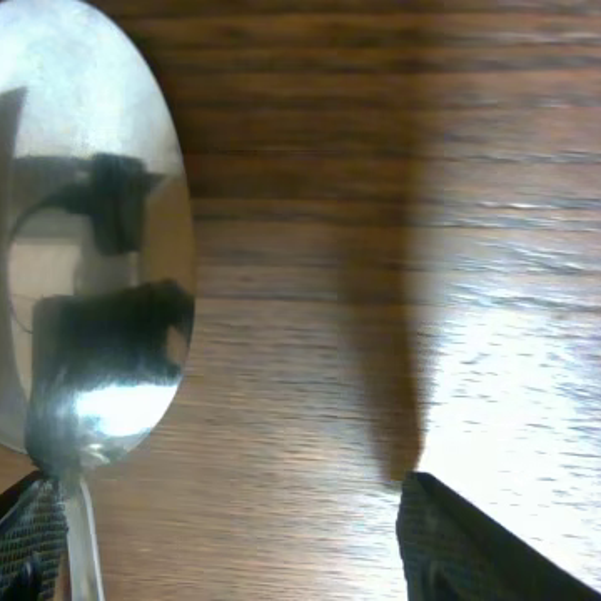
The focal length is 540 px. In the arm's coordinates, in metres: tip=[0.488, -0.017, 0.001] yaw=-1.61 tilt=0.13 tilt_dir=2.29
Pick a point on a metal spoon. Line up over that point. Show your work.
Metal spoon: at (47, 224)
Spot straight below the gripper: (228, 464)
Offset right in the image ≈ -0.023 m
Offset up in the image ≈ 0.050 m
Image right, in the arm's axes = (cos(yaw), sin(yaw)) = (cos(-1.61), sin(-1.61)) = (-0.039, -0.999)
Image up, in the arm's axes = (-sin(yaw), cos(yaw)) = (0.999, -0.039)
Move = offset right × image right + offset up × image up = -0.023 × (-0.039, -0.999) + 0.050 × (0.999, -0.039) = (0.051, 0.021) m
New position = tip + move = (0.488, -0.017) + (0.051, 0.021) = (0.539, 0.004) m
Length of the move = √(0.051² + 0.021²) = 0.055 m
Lined up before moving (within 0.02 m)? 0.055 ≥ 0.02, so no
